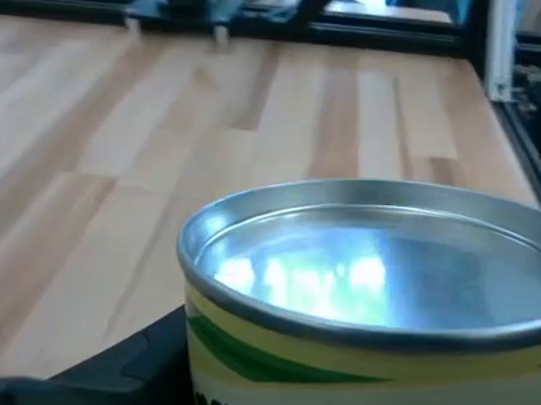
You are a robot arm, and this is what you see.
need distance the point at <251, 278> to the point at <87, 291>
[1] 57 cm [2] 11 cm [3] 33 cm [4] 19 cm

[4] 19 cm

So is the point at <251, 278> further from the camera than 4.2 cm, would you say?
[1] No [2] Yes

[2] Yes

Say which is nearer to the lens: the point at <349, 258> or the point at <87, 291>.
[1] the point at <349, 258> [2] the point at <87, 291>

[1] the point at <349, 258>

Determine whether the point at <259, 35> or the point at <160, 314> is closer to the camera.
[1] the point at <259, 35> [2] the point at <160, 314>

[2] the point at <160, 314>

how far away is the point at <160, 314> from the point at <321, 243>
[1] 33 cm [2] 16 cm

[2] 16 cm

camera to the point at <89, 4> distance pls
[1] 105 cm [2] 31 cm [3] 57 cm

[3] 57 cm

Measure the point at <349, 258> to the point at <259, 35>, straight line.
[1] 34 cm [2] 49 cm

[2] 49 cm

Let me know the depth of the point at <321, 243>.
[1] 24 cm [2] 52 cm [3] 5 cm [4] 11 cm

[4] 11 cm

